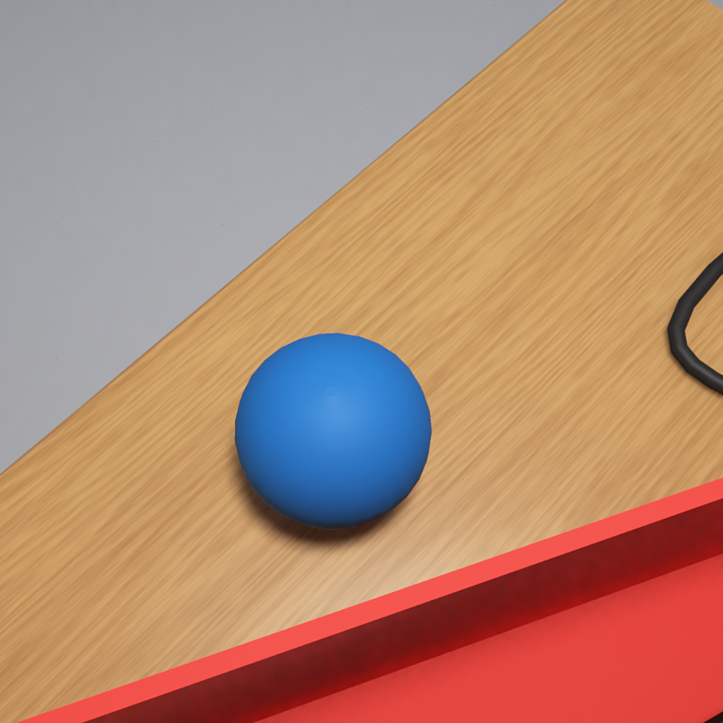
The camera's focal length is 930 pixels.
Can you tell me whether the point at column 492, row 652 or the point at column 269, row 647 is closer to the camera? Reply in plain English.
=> The point at column 269, row 647, by the look of it.
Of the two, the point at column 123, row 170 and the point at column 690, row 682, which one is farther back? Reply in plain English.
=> The point at column 123, row 170 is more distant.
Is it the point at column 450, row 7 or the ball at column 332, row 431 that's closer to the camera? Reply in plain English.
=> The ball at column 332, row 431, by the look of it.
